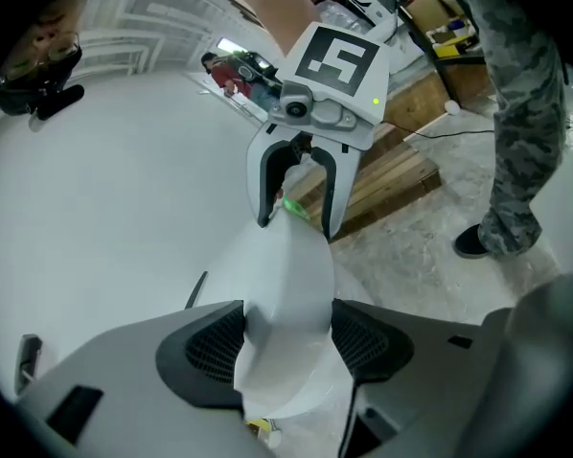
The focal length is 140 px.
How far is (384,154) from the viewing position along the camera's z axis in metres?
0.70

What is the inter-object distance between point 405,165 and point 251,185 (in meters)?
0.78

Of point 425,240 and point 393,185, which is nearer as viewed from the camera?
point 425,240

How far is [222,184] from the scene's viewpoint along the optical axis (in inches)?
38.16

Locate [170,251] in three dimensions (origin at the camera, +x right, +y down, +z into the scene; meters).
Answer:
(-0.552, 0.107, 0.580)

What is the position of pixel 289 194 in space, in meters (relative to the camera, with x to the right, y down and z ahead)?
(0.030, -0.320, 1.297)

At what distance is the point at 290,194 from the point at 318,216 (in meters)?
0.43

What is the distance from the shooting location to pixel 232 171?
3.567 feet

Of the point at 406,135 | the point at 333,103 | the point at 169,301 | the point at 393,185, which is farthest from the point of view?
the point at 406,135

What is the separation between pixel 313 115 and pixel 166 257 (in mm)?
773

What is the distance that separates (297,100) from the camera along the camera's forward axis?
0.09 meters

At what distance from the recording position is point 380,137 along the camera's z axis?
652 mm

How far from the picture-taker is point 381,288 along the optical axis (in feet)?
1.56

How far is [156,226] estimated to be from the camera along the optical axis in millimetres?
577

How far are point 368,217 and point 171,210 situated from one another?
1022mm

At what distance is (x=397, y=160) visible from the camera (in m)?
0.60

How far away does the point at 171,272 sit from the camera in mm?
550

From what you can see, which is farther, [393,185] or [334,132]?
[393,185]

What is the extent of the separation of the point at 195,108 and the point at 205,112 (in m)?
0.11

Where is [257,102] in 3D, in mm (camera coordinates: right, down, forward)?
(-315, -1333, 1216)

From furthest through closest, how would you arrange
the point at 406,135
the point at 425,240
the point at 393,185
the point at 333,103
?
the point at 406,135 > the point at 393,185 > the point at 425,240 > the point at 333,103

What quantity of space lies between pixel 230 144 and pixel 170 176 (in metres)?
0.73
